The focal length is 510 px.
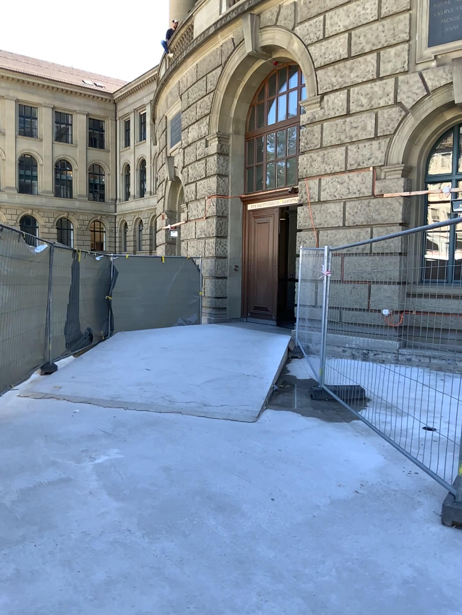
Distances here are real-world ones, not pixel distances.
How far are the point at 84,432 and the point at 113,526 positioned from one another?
1865mm

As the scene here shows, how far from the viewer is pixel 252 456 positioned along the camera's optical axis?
4250 millimetres

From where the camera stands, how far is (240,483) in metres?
3.68

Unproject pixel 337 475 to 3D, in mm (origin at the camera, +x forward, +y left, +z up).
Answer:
(3885, -795, -1291)

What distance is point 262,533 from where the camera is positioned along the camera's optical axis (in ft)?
9.69

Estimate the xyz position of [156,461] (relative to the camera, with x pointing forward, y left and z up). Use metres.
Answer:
(4.07, 0.60, -1.24)

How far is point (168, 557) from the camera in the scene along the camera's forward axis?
105 inches

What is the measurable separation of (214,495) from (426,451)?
5.36ft

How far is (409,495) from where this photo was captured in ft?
11.8

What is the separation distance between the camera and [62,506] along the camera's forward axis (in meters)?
3.22

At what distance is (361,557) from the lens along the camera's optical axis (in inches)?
108

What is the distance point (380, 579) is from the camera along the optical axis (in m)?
2.57

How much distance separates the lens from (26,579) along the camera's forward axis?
247 centimetres

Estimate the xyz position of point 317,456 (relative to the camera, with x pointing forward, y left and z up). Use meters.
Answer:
(4.29, -0.72, -1.26)
